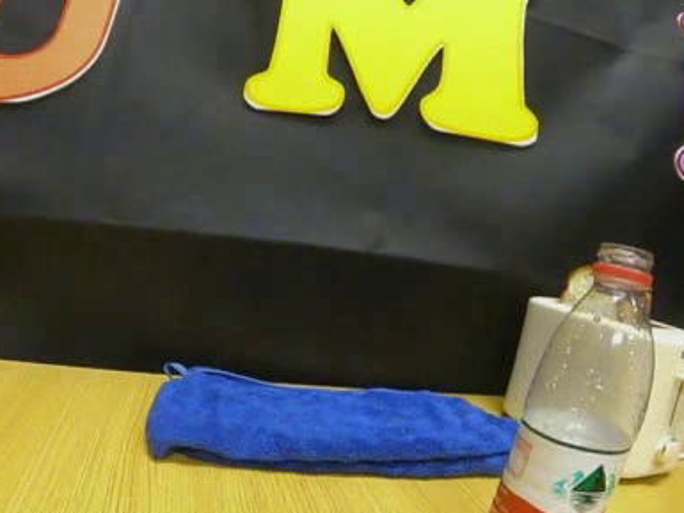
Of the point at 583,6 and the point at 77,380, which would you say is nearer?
the point at 77,380

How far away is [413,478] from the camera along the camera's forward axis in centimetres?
41.8

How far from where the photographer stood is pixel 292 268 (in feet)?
1.97

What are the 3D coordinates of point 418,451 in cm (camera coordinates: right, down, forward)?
(6.5, 17.4, 42.7)

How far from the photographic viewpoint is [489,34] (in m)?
0.64

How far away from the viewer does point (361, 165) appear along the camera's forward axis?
0.61 m

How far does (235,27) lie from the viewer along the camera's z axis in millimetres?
605

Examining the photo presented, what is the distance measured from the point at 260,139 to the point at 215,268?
16.6 cm

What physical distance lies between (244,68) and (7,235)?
13.18 inches

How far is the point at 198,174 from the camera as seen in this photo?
23.04 inches

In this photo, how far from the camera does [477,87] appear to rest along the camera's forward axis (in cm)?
63.2

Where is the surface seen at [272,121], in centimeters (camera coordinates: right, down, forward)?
(-7.1, -16.9, 60.3)

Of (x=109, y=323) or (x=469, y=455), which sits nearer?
(x=469, y=455)

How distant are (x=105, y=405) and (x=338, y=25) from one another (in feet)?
1.74

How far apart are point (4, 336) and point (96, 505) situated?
1.165 ft

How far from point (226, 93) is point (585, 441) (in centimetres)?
53.1

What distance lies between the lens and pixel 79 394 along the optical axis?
1.616ft

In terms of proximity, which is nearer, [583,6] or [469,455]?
[469,455]

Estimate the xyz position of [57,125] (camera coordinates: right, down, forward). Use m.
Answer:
(-0.305, -0.178, 0.562)

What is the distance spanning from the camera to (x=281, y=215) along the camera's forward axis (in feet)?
1.96

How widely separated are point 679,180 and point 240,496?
0.69 meters
